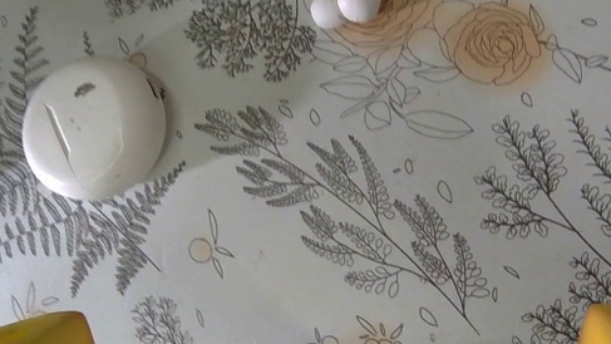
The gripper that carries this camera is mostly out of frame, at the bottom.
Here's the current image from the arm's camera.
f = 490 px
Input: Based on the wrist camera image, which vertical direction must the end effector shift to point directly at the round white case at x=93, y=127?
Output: Up
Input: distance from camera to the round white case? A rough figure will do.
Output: About 6 in
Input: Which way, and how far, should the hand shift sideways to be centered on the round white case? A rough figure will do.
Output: Left by 3 in
